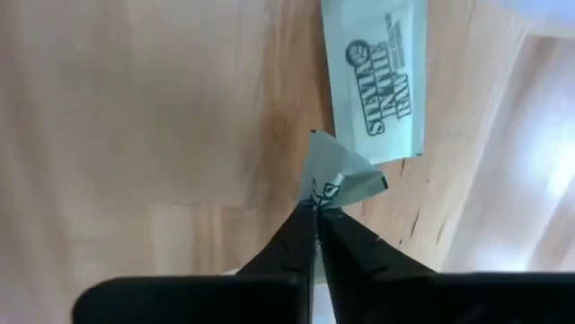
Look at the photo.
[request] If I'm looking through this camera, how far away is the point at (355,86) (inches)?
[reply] ~4.0 in
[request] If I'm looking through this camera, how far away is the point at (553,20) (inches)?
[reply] ~3.9 in
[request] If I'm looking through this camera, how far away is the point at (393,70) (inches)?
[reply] ~4.0 in
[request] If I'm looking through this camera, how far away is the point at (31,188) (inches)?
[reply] ~4.3 in
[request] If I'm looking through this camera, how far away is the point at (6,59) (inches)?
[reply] ~3.7 in
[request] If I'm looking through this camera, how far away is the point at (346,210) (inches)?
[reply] ~4.9 in
